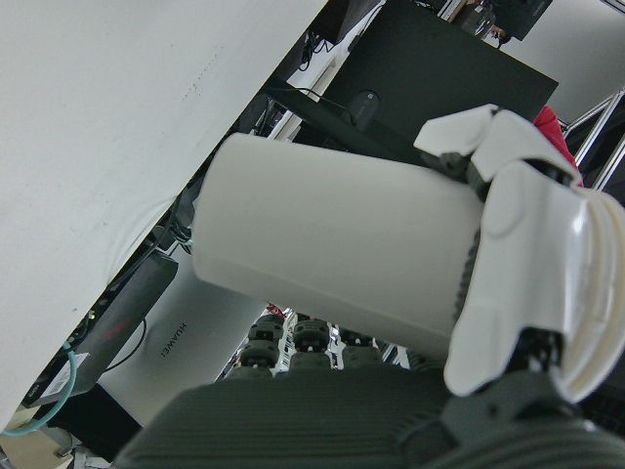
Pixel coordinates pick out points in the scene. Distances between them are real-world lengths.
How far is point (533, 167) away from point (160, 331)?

about 85.1 cm

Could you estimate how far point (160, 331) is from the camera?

about 84.8 cm

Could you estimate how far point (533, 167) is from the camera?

about 8.6 cm

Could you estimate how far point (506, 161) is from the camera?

about 9.1 cm

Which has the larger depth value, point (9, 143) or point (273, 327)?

point (9, 143)

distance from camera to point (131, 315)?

about 72.5 cm

